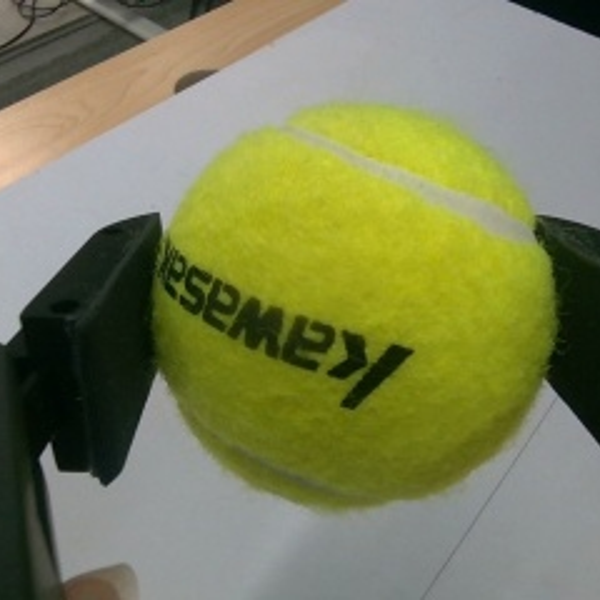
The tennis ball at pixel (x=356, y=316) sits 3.1 inches from the camera.
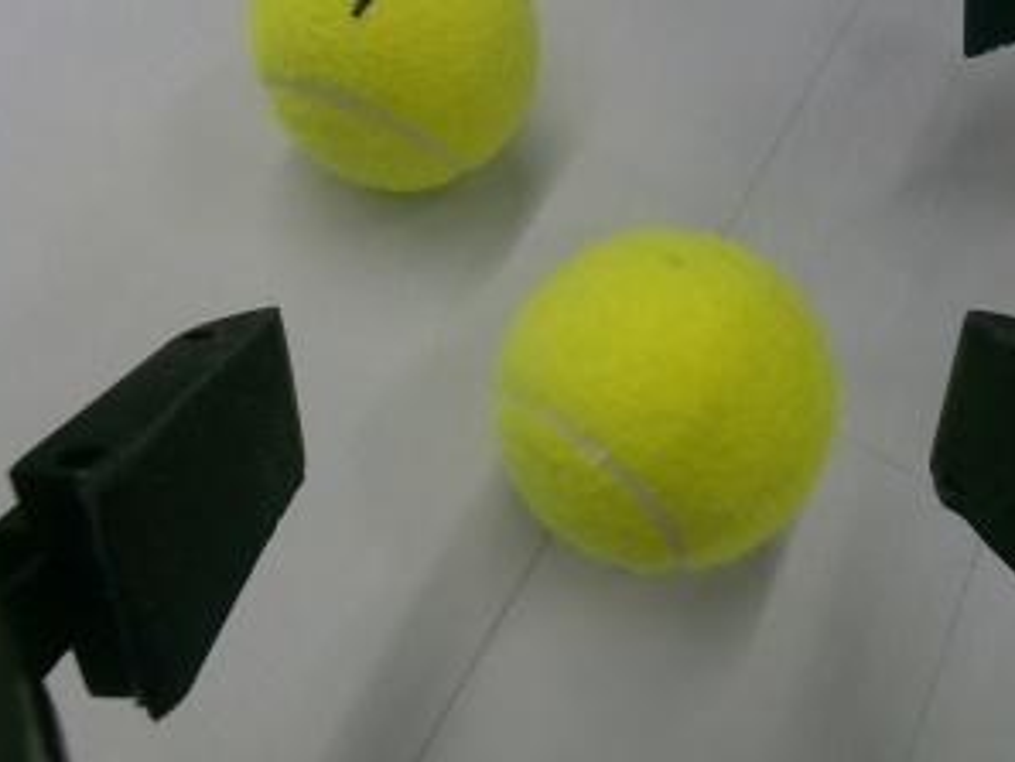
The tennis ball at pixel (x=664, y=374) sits 4.7 inches from the camera.
